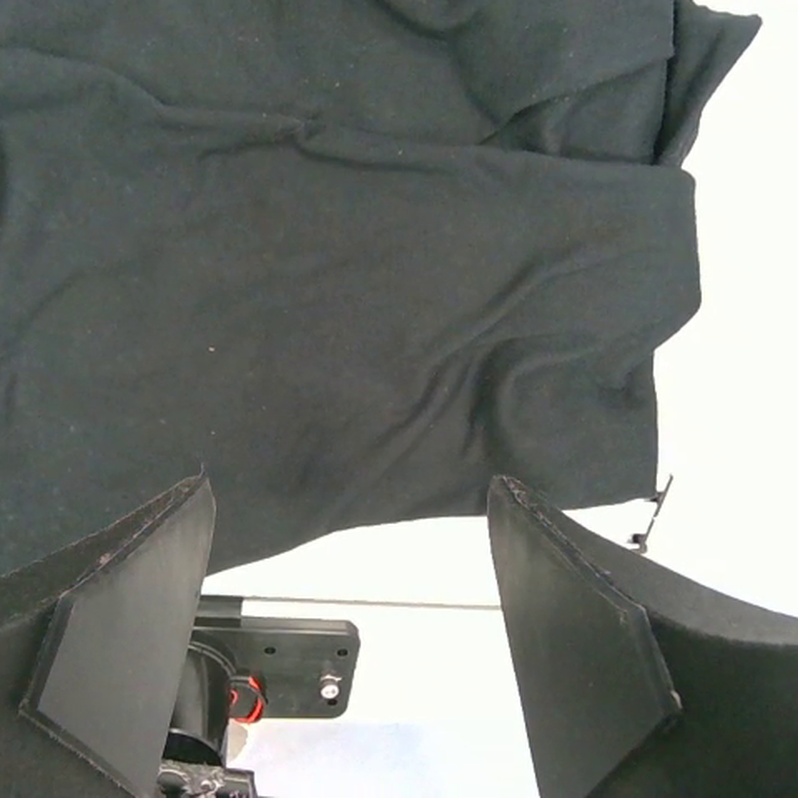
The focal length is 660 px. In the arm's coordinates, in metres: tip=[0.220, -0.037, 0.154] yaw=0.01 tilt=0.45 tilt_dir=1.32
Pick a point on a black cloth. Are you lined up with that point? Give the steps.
Black cloth: at (271, 283)
Going straight down, the gripper lands at: (314, 322)
Offset right in the picture ≈ -0.017 m
Offset up in the picture ≈ 0.016 m
Picture right, in the arm's axes = (cos(yaw), sin(yaw)) = (cos(0.01), sin(0.01)) = (1.000, 0.010)
Picture up, in the arm's axes = (-sin(yaw), cos(yaw)) = (-0.010, 1.000)
Move = offset right × picture right + offset up × picture up = -0.017 × (1.000, 0.010) + 0.016 × (-0.010, 1.000) = (-0.017, 0.016) m
Target = tip + move = (0.220, -0.037) + (-0.017, 0.016) = (0.203, -0.021) m
Distance to move = √((-0.017)² + 0.016²) = 0.023 m
Lined up (within 0.02 m)? 0.023 ≥ 0.02, so no
